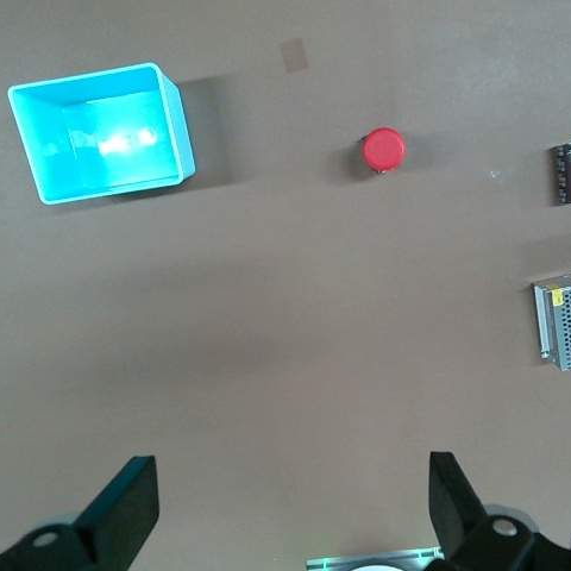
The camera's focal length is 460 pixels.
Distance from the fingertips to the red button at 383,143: 33.3cm.
